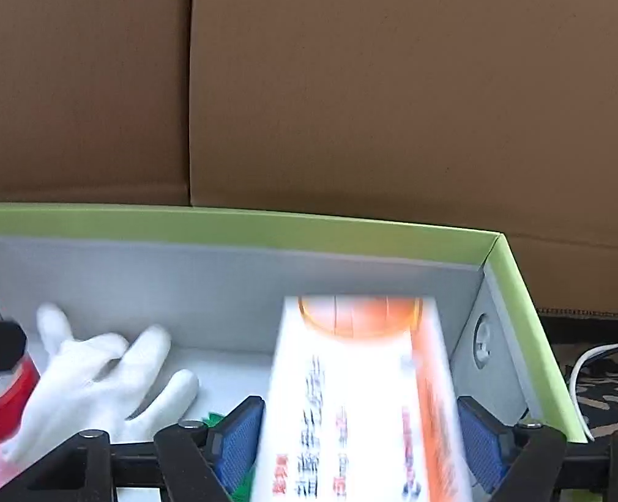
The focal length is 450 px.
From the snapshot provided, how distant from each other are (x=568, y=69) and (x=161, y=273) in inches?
8.47

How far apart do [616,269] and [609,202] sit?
55 millimetres

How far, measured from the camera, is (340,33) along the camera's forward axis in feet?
0.589

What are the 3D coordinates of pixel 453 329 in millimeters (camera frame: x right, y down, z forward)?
(70, 38, 211)

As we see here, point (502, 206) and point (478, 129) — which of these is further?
point (502, 206)

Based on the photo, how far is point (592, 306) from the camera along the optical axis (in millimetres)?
264

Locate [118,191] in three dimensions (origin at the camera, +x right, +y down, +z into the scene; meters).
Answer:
(-0.100, -0.032, 0.224)

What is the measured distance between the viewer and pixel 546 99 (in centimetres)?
19.0

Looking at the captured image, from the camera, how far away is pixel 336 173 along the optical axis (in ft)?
0.709

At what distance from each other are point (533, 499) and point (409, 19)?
18.2cm

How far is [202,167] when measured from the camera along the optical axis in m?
0.214

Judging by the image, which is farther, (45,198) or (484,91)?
(45,198)

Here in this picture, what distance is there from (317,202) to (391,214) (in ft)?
0.123

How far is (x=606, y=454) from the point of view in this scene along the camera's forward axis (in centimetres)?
6.9

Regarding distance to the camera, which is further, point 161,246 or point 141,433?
point 161,246

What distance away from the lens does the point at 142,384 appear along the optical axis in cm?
18.9

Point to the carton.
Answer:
[358, 413]

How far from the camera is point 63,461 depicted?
0.075 m
